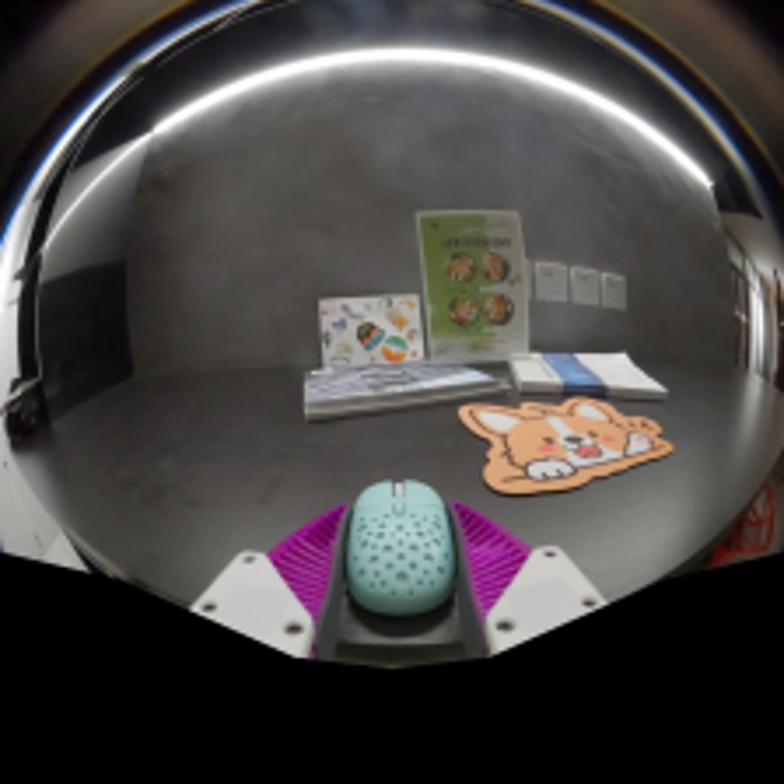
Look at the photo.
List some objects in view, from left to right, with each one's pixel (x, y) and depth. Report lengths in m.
- white patterned card: [379, 327], 0.632 m
- green menu sign: [474, 264], 0.550 m
- white wall socket: [551, 281], 0.619 m
- orange corgi mouse pad: [575, 442], 0.282 m
- white wall socket: [586, 288], 0.616 m
- white wall socket: [614, 288], 0.607 m
- white blue paper stack: [617, 376], 0.450 m

